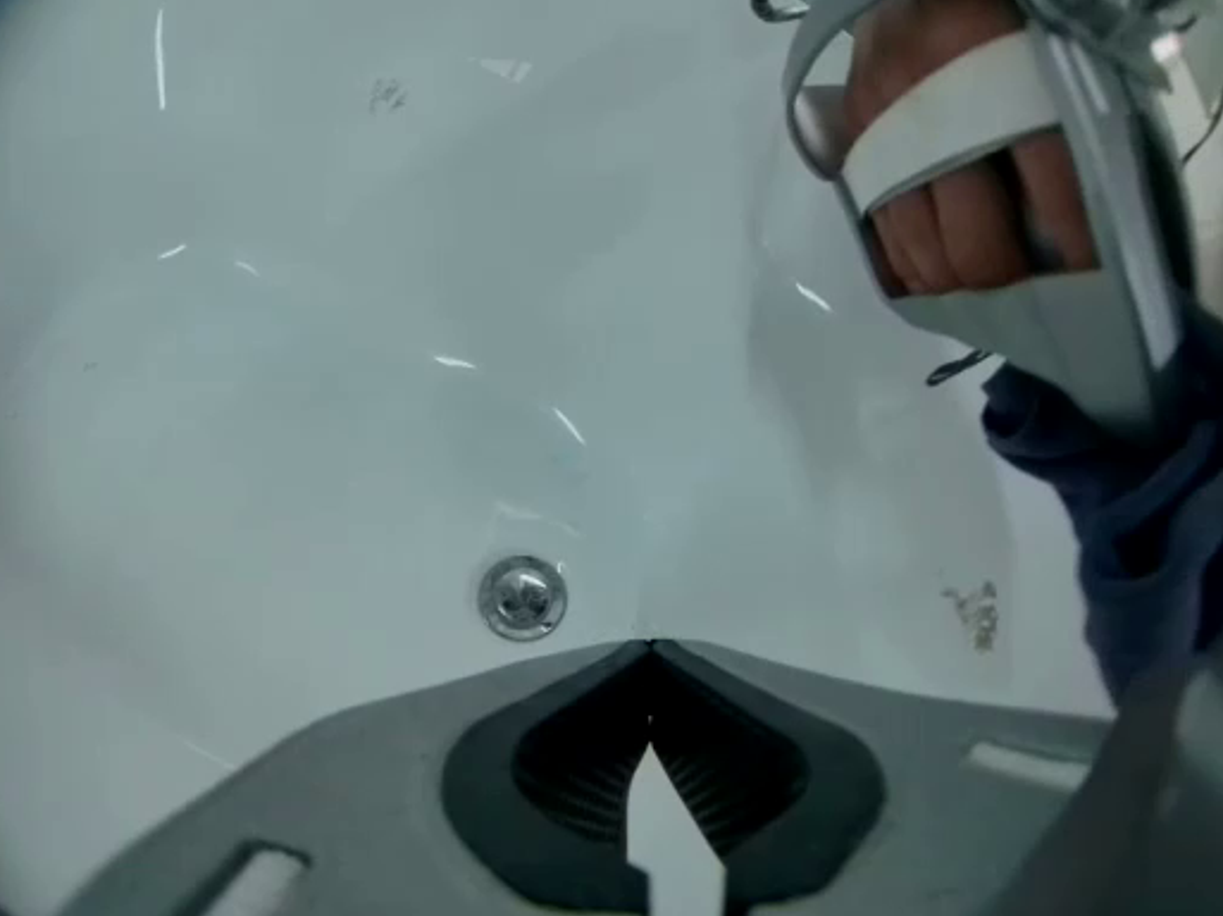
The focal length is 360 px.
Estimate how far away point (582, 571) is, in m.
0.30
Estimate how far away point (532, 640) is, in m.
0.27
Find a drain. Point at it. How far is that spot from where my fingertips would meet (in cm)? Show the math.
Where the fingertips would meet: pixel (680, 641), depth: about 11.0 cm
Drain: pixel (518, 597), depth: about 27.6 cm
Forward = object depth - fingertip depth = 27.6 - 11.0 = 16.6 cm
Right of the fingertips: about -12.0 cm
Down from the fingertips: about 4.7 cm
Straight-line distance = sqrt(forward^2 + right^2 + down^2) = sqrt(16.6^2 + (-12.0)^2 + 4.7^2) = 21.0 cm
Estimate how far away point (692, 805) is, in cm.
8.9
